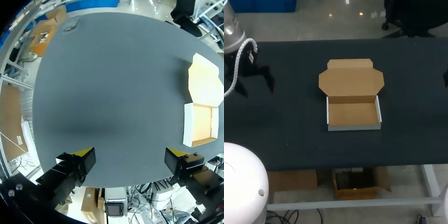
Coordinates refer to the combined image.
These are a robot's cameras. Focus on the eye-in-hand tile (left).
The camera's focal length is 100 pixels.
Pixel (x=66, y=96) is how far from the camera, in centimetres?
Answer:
26.2
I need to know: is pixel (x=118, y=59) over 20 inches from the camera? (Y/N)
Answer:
N
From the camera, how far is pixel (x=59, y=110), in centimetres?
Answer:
26.1
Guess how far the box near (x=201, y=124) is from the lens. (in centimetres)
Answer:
26.3
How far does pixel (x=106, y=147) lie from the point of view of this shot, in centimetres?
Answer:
25.9
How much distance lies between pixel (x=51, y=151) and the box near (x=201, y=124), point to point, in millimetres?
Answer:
553
